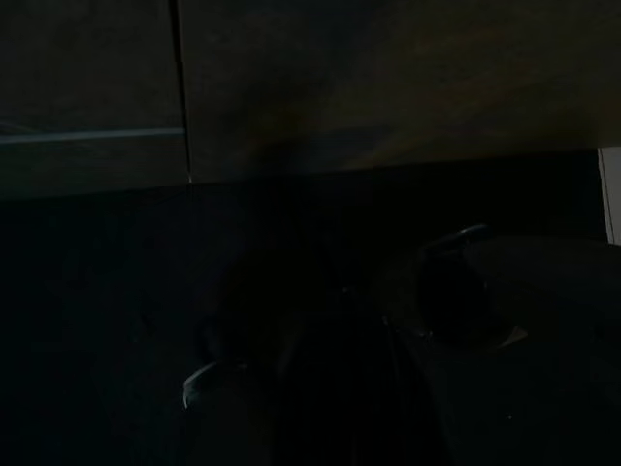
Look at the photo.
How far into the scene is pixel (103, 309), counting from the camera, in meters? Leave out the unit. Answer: 0.585
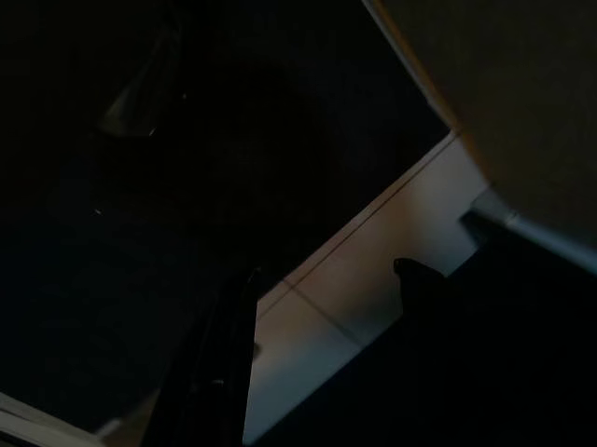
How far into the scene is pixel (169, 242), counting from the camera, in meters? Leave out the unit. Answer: 0.598
